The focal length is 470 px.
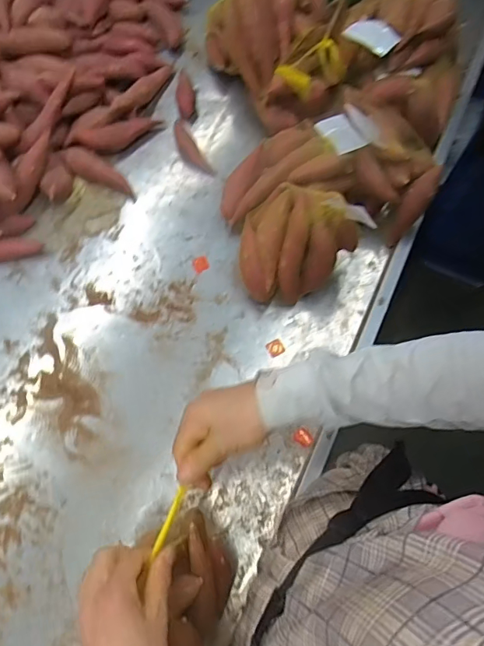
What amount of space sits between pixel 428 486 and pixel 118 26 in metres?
0.861

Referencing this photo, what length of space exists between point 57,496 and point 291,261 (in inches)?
16.72

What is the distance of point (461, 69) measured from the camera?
2.663 feet

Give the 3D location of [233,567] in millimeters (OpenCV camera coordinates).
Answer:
(-10, 299, 570)

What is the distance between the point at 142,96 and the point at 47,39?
0.161 meters

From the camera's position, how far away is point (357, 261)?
0.699 m

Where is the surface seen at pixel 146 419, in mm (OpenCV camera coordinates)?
(-128, 129, 627)

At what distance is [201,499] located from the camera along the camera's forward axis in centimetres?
59.4

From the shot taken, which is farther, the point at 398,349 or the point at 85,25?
the point at 85,25

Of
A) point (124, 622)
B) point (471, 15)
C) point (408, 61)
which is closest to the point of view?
point (124, 622)

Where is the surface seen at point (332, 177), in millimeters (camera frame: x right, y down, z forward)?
(127, -204, 655)

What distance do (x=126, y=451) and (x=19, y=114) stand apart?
1.842ft

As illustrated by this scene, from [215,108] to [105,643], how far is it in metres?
0.750

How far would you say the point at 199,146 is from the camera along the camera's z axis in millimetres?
774

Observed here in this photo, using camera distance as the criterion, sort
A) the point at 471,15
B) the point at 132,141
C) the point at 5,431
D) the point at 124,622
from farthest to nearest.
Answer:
the point at 471,15 → the point at 132,141 → the point at 5,431 → the point at 124,622

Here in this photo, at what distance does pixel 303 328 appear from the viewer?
2.177 feet

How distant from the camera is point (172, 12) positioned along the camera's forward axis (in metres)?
0.823

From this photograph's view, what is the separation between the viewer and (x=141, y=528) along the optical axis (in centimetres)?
58.1

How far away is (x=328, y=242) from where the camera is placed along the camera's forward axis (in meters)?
0.593

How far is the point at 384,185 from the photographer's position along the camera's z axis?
0.642 m

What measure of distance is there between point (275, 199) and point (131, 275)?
0.242 m

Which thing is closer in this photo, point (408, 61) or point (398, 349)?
point (398, 349)

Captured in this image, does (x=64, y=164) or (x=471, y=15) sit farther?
(x=471, y=15)
